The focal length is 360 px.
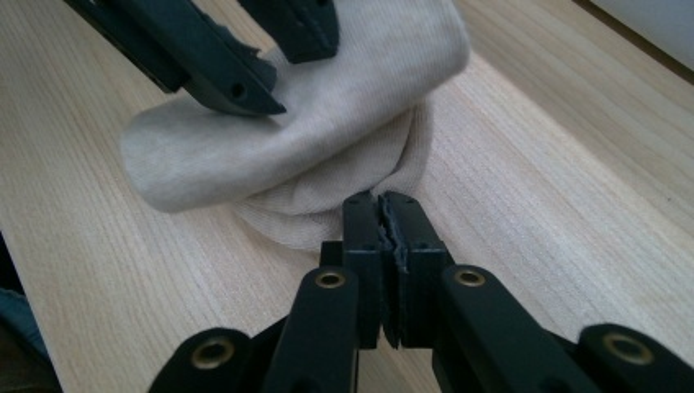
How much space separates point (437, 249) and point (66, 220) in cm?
12.8

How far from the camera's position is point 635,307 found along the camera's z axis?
0.101m

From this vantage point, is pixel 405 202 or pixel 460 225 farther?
pixel 460 225

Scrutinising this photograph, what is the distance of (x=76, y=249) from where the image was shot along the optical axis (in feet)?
0.388

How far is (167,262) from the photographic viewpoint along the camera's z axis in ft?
0.376

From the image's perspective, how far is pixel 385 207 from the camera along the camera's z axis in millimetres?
84

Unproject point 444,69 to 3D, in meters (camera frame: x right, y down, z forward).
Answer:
(0.021, -0.028, 0.076)

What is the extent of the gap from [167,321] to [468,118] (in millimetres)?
119

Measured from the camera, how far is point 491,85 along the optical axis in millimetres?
128

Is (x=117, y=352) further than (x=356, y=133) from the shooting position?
Yes

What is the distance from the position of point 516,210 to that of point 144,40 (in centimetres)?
10.9

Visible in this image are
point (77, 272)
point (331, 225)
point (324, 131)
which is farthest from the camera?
point (77, 272)

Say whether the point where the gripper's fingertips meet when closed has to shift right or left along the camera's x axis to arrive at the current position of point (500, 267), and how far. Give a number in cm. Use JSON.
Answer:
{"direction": "right", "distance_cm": 3.8}

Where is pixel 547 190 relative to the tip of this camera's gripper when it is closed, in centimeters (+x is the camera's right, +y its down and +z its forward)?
(5.6, -1.0, 0.1)

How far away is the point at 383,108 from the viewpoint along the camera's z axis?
0.079 meters

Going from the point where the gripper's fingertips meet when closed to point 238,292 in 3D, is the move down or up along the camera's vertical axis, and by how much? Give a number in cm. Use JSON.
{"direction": "down", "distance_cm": 2.1}

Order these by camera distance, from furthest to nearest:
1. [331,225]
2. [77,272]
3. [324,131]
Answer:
[77,272] > [331,225] > [324,131]

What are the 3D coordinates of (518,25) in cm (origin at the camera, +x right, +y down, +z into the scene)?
(6.6, -6.6, 13.5)

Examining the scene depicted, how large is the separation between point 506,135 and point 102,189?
0.143 meters

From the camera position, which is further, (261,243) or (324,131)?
(261,243)

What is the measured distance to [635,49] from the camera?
0.420 feet

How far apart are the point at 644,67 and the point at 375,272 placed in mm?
133

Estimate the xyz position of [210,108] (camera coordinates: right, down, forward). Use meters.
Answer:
(-0.032, -0.021, 0.084)

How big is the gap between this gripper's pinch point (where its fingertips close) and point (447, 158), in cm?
3.4

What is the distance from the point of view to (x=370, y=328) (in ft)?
0.206

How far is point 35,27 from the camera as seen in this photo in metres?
0.153

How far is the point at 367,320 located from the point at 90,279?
0.101m
